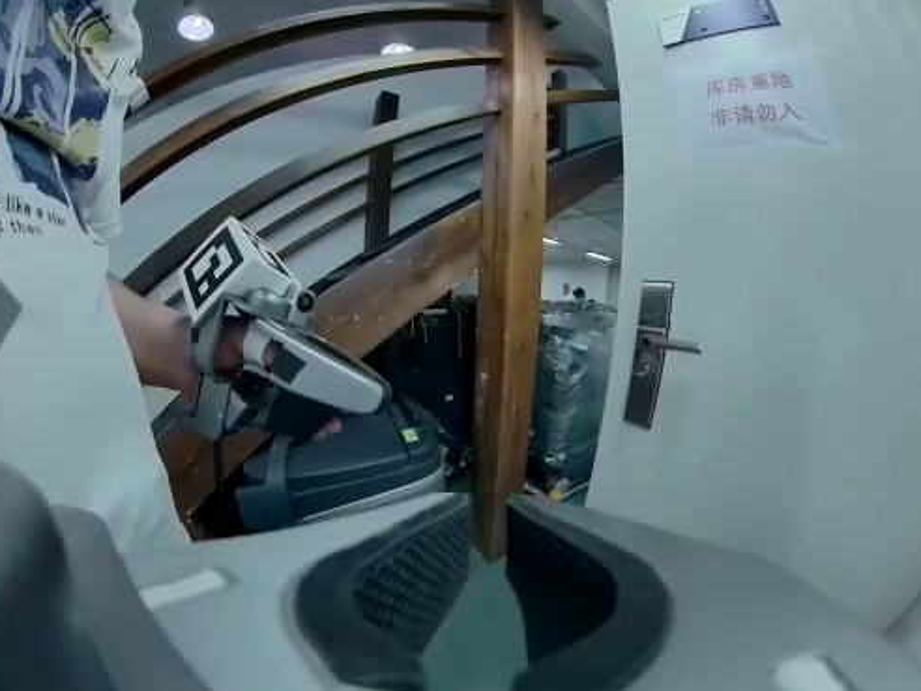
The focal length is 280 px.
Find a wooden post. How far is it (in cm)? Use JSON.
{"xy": [513, 147], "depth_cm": 69.7}
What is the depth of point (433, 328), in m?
1.25
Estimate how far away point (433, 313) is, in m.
1.26
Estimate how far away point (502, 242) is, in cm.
77.7
